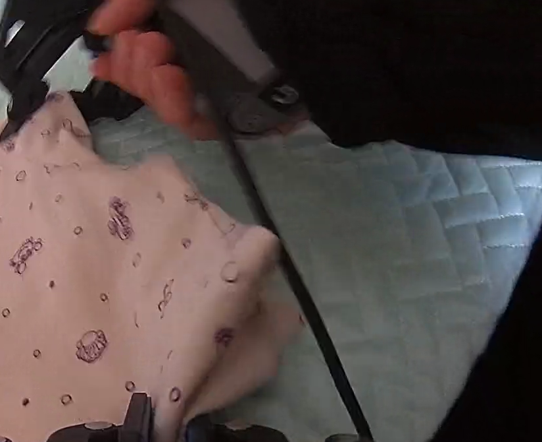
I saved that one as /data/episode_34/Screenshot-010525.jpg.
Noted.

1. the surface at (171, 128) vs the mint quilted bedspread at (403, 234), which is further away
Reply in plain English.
The surface at (171, 128) is further.
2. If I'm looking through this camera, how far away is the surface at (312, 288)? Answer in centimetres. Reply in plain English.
Close to 18.5cm.
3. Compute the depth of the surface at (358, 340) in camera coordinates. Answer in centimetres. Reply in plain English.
Somewhere near 17.0cm.
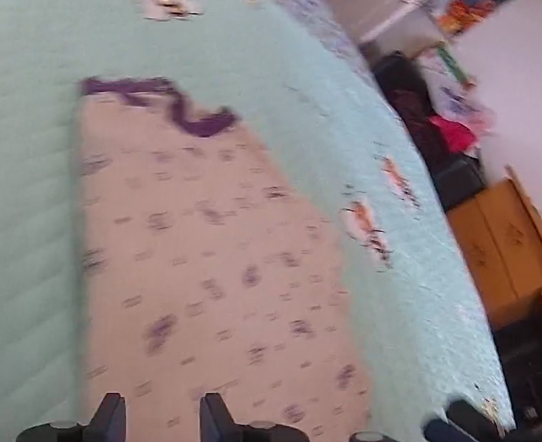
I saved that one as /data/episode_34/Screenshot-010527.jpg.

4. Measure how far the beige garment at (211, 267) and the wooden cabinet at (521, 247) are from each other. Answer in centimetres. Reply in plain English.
About 151.1cm apart.
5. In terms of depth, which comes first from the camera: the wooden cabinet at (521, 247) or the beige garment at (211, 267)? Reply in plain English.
I'd say the beige garment.
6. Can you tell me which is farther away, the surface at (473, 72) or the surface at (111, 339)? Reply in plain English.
The surface at (473, 72) is farther.
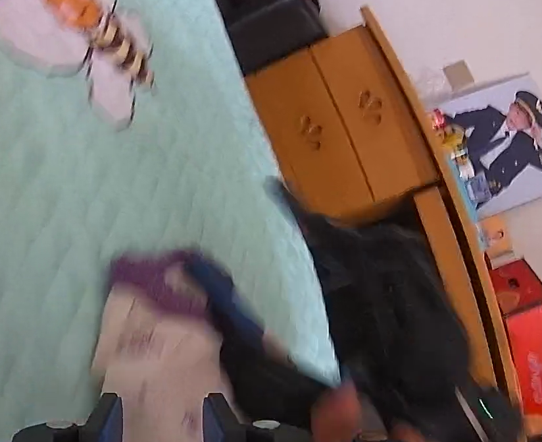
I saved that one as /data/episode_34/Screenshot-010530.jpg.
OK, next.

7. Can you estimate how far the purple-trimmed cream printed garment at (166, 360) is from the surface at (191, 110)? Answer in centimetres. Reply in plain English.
It's about 21.6cm.
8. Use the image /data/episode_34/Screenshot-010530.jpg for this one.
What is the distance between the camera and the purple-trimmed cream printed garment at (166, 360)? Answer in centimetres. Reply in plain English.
Its depth is about 18.9cm.
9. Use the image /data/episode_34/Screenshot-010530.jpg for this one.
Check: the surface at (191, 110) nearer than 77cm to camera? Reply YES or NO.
YES
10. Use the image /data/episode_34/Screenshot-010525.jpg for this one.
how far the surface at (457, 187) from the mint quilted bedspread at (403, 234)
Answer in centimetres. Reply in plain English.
Straight line: 4.0cm.
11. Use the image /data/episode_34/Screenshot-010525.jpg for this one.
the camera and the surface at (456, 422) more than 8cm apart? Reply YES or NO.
YES
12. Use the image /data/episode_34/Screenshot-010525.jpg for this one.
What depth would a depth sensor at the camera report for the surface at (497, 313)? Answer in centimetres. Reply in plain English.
About 17.2cm from the camera.
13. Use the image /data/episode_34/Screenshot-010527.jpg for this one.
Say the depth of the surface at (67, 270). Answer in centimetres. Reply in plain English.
It's about 21.2cm away.
